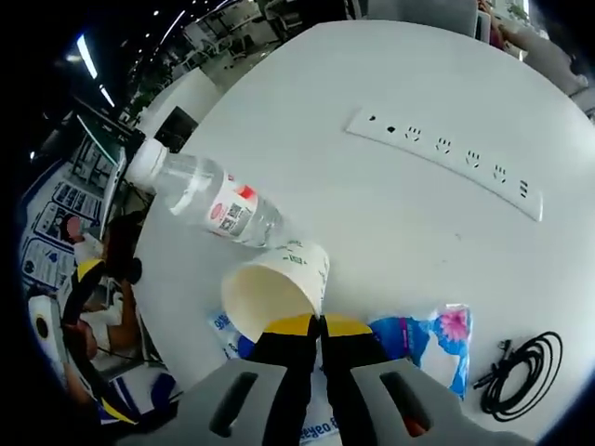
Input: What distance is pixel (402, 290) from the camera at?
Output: 178 mm
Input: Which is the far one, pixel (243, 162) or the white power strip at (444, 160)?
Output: Pixel (243, 162)
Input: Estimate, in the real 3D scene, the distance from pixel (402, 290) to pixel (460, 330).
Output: 77 mm
